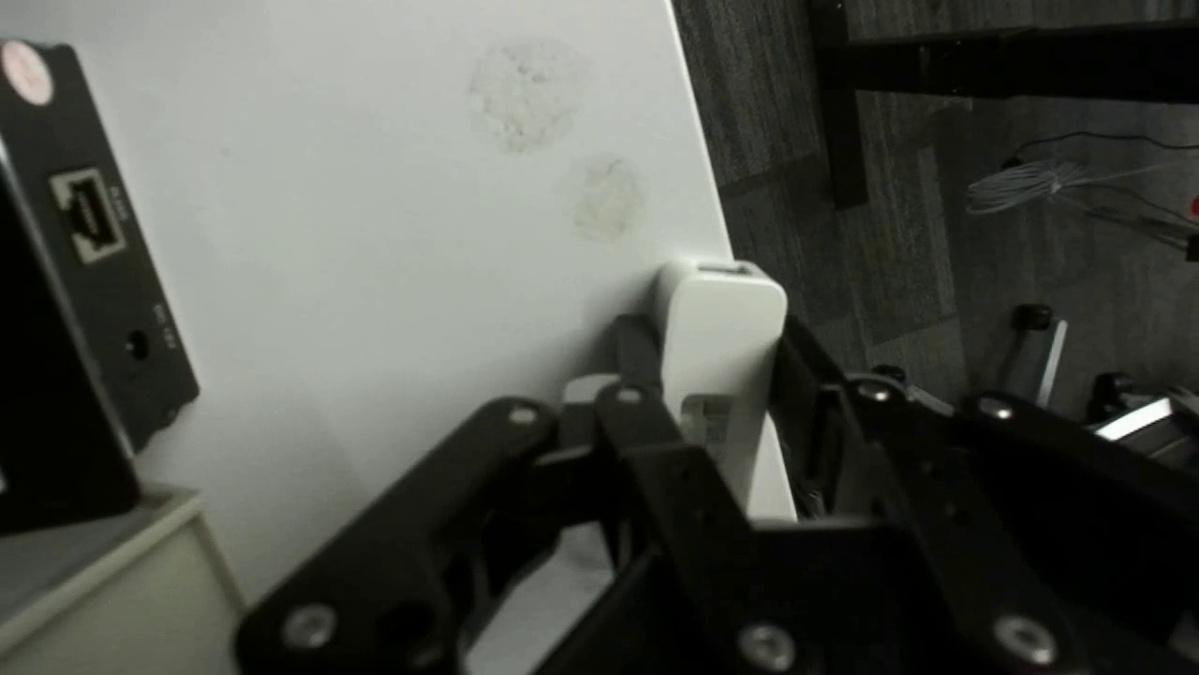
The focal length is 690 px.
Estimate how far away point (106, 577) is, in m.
0.117
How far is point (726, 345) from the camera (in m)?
0.156
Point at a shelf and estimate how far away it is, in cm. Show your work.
Pixel: (374, 216)
Edge pixels: (163, 287), (698, 113)
Span in pixels = √((698 - 163)² + (287 - 113)²) = 563 px
Actual span ≈ 13.2 cm
Distance = focal length · actual span / span in pixels = 690 · 13.2 / 563 = 16.2 cm
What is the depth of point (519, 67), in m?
0.154
